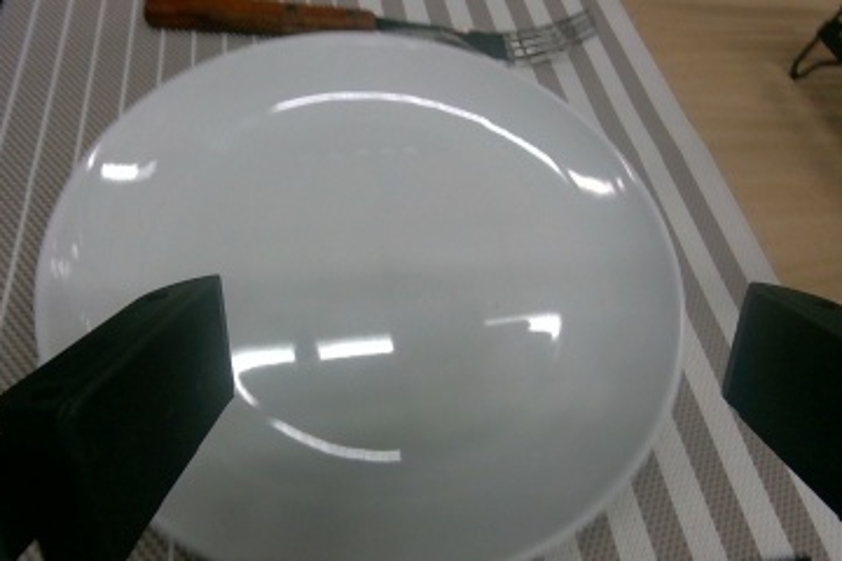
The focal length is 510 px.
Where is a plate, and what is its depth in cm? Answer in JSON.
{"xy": [380, 211], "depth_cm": 19.2}
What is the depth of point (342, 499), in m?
0.136
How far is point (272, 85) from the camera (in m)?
0.202
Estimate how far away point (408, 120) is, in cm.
21.2
